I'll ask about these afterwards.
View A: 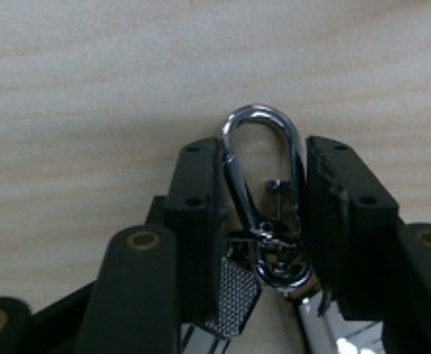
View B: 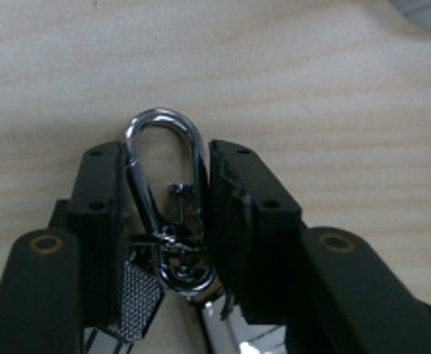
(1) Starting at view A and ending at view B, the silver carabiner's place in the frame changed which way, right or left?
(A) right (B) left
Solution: B
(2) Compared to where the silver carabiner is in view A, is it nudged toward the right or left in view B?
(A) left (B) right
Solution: A
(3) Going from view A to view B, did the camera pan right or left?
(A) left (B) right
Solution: B
